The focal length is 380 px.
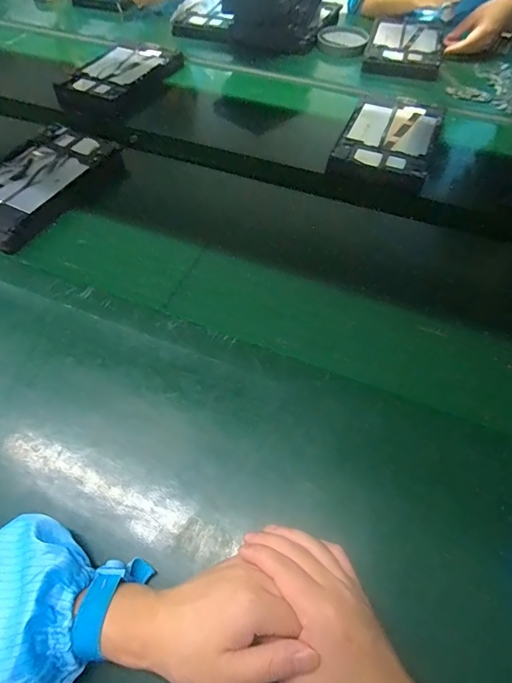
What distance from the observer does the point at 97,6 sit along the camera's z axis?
39.73 inches

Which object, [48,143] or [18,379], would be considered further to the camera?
[48,143]

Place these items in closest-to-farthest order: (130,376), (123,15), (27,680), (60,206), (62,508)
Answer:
(27,680), (62,508), (130,376), (60,206), (123,15)

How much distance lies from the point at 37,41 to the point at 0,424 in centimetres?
115.0

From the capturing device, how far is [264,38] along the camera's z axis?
0.849m

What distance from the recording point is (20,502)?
34.9cm

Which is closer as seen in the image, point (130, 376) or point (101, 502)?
point (101, 502)

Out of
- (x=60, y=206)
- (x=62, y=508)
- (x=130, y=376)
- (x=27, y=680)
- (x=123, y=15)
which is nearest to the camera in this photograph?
(x=27, y=680)

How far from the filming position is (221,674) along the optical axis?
0.240 m

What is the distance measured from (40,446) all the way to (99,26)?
4.038ft

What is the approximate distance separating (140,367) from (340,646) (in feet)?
1.002

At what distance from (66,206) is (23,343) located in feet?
0.838

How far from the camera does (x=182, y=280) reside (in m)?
0.498

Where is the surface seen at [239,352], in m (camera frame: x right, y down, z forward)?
(-0.018, 0.012, 0.433)

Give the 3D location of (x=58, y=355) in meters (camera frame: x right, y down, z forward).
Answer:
(-0.227, 0.016, 0.436)

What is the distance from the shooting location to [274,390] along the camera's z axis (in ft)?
1.340

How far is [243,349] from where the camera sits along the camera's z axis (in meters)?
0.435

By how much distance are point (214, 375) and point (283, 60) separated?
0.816 metres

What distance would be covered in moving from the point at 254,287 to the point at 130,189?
323 millimetres

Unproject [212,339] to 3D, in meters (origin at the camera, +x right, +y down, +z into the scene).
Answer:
(-0.050, -0.003, 0.443)

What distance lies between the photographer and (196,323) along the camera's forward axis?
458mm

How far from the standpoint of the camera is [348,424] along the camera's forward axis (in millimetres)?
381

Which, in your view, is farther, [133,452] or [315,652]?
[133,452]
